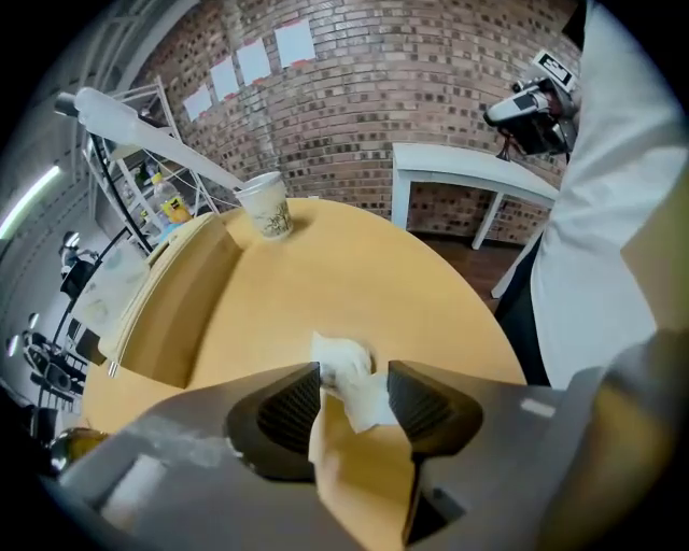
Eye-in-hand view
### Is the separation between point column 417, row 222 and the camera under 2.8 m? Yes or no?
Yes.

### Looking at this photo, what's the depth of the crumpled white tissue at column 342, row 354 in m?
About 0.115 m.

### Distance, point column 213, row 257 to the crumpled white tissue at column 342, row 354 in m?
About 0.222 m.

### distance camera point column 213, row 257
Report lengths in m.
About 0.191 m.

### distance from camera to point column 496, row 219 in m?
About 0.997 m.

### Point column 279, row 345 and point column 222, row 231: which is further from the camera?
Point column 222, row 231.

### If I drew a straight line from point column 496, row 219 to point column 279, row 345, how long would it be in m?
About 1.621 m.

